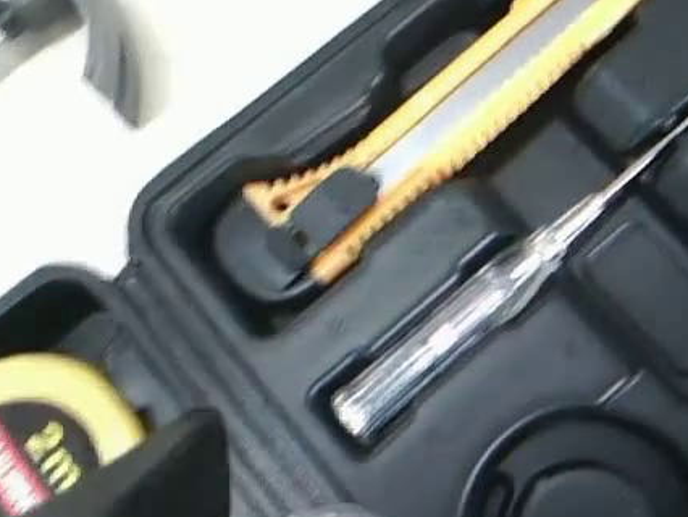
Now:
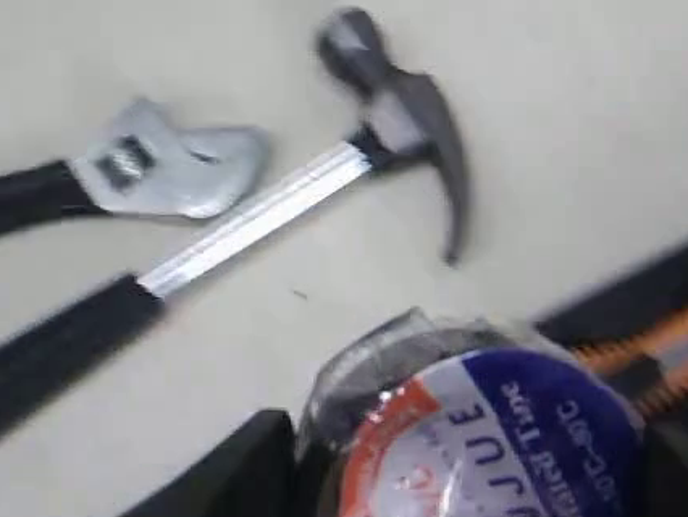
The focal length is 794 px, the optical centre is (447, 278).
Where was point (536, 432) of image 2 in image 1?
moved
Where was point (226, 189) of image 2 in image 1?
out of view
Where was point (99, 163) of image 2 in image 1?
out of view
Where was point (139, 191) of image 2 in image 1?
out of view
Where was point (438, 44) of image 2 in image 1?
out of view
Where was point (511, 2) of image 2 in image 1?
out of view
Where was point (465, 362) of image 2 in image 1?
moved
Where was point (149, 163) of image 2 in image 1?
out of view
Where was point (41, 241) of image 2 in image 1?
out of view
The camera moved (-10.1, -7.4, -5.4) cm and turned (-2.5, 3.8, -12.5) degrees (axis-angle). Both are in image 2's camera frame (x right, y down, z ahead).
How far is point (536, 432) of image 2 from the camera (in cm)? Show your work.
Match in image 1: it moved, so can't triangulate
Depth by eye ≈ 10.8 cm
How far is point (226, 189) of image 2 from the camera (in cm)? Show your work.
Match in image 1: out of view, so can't triangulate
Depth by eye ≈ 27.2 cm
